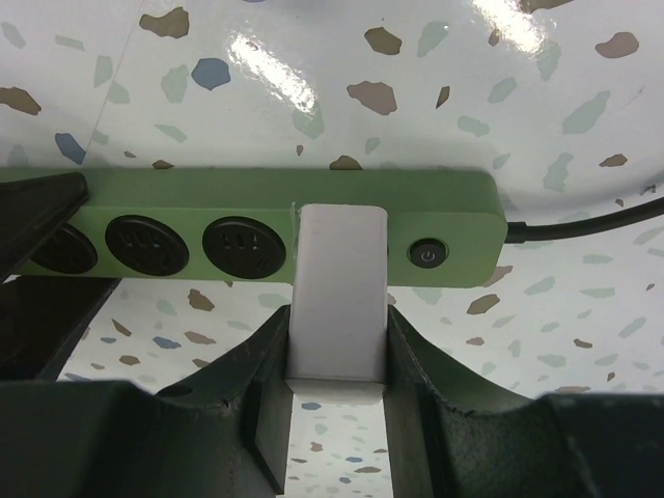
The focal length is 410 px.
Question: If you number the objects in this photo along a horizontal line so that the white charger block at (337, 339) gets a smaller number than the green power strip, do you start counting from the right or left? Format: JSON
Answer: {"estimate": "left"}

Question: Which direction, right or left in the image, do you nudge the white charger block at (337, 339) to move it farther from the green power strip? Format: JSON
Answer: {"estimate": "left"}

